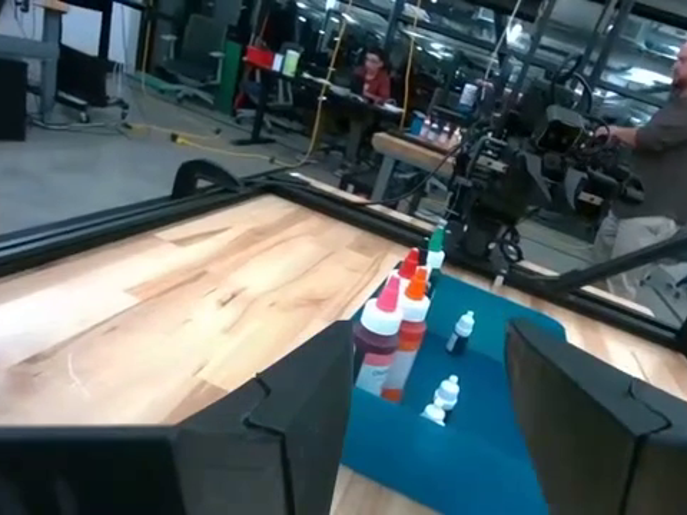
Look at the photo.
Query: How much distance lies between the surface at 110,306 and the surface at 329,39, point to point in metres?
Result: 3.89 m
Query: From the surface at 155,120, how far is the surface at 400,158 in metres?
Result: 3.17 m
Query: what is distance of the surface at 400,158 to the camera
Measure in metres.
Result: 2.02 m
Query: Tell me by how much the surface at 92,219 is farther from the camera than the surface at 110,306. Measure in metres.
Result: 0.11 m
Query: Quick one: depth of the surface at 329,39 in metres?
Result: 3.84 m
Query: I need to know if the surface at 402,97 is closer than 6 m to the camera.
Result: yes
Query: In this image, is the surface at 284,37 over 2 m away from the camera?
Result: yes
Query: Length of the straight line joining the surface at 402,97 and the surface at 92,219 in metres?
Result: 3.41 m
